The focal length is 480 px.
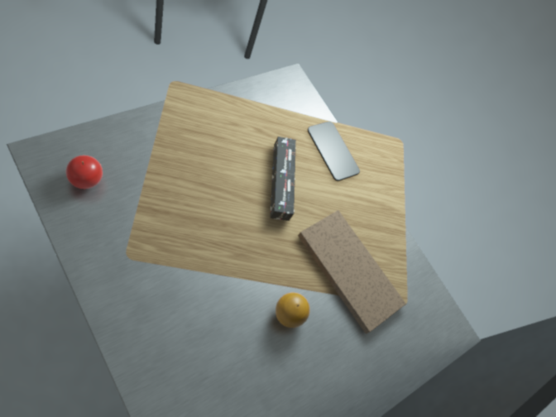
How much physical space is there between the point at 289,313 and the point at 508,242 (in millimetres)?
1540

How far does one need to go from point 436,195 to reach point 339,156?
108.3 cm

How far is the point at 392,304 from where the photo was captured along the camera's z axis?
1.01 m

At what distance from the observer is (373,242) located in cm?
109.2

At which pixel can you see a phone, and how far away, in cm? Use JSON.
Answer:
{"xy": [333, 150], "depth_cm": 116.1}

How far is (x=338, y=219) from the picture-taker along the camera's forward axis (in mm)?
1067

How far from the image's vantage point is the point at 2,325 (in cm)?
145.4

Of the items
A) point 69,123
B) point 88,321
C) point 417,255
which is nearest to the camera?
point 88,321

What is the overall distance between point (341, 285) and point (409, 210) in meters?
1.11

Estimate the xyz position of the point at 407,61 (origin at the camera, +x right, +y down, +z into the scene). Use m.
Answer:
(0.651, -0.737, 2.407)

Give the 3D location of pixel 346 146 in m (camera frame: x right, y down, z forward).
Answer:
(0.167, -0.150, 1.176)

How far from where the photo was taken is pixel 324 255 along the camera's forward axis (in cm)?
102.1

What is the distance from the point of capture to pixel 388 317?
1.00 meters

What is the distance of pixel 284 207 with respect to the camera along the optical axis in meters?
1.02

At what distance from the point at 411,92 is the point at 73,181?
180.8cm

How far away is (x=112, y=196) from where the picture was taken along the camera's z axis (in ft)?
3.21

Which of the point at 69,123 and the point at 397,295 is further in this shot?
the point at 69,123

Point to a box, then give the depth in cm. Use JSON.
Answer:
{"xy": [283, 179], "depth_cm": 105.4}

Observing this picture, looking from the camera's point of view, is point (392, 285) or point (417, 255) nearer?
point (392, 285)
